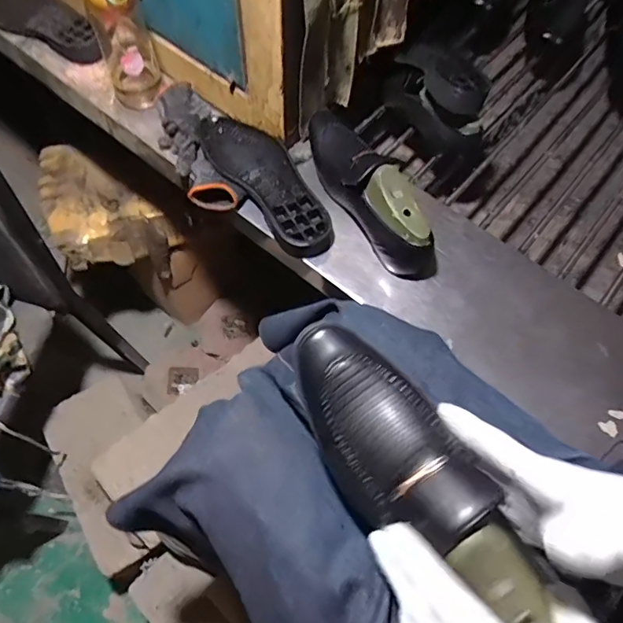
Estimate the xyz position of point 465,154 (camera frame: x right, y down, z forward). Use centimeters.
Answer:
(24.4, -24.6, 75.6)

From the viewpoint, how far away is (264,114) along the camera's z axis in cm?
68.4

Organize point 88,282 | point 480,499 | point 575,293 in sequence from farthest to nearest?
point 88,282
point 575,293
point 480,499

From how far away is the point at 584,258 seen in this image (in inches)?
32.80

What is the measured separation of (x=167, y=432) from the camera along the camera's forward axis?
90.5 centimetres

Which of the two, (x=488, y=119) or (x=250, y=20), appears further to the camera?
(x=488, y=119)

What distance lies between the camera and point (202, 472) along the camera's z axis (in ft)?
1.268

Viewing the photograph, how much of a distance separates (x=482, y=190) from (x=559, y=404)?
1.632 ft

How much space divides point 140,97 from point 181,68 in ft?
0.281

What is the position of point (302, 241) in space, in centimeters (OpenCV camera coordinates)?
(-1.2, -8.8, 60.4)

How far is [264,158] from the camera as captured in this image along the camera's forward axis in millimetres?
685

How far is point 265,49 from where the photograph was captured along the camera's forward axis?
0.591 meters

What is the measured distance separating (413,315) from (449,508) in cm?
33.6

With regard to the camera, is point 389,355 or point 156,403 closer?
point 389,355

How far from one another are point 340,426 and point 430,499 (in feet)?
0.263

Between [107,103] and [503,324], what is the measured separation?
0.691 meters

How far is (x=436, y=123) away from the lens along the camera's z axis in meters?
0.744

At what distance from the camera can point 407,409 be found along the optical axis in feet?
1.080

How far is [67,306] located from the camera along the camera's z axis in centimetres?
89.6

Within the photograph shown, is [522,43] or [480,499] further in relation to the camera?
[522,43]

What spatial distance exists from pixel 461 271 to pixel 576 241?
0.384 meters

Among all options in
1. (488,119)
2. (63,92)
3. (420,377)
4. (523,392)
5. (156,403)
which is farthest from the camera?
(156,403)

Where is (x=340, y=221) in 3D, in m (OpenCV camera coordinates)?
(0.041, -0.124, 0.658)
